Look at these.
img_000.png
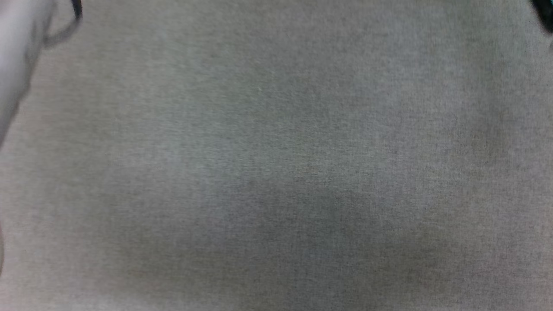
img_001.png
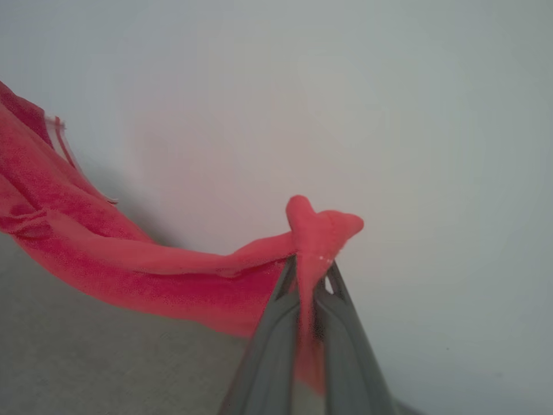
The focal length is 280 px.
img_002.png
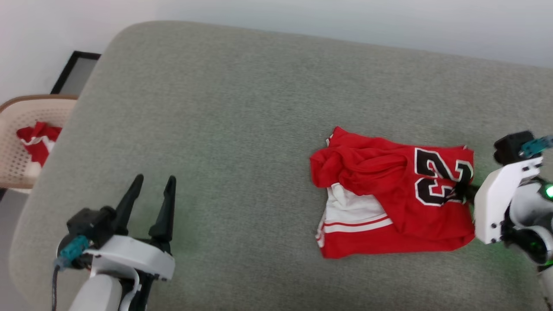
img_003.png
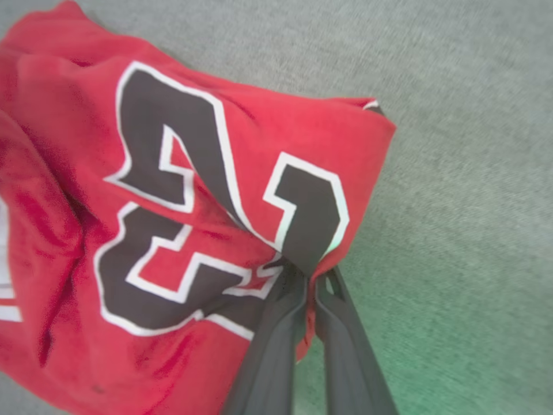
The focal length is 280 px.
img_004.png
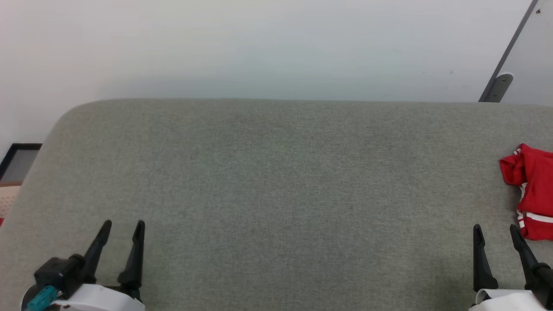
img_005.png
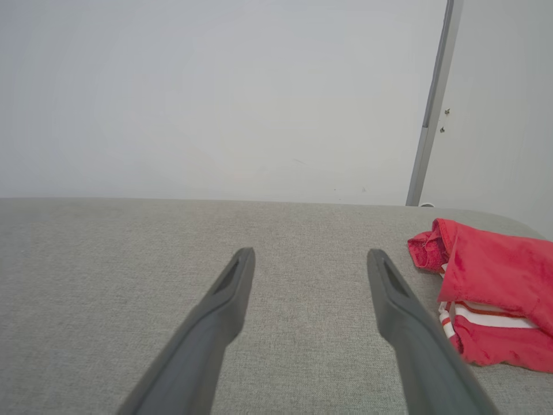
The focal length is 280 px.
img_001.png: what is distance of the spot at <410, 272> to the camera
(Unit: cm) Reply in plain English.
The depth is 26.4 cm.

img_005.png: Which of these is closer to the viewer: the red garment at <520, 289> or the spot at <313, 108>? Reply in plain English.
Closer: the red garment at <520, 289>

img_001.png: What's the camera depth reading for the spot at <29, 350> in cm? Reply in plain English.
Its depth is about 21.9 cm.

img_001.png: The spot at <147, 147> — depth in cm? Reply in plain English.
It's 34.9 cm away.

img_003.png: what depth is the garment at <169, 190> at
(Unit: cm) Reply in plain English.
Roughly 10.2 cm from the viewpoint.

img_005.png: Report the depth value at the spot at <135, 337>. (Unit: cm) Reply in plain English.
About 22.9 cm.

